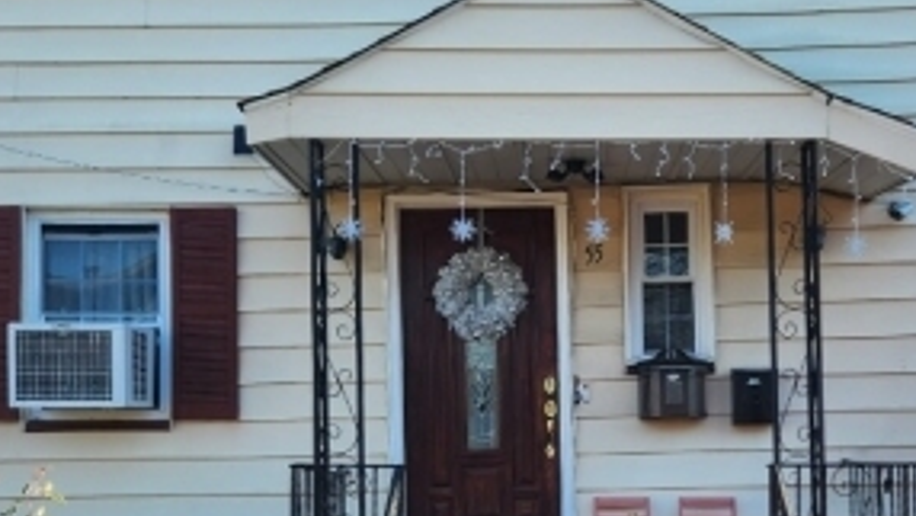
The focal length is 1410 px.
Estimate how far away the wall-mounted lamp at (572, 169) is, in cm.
855.5
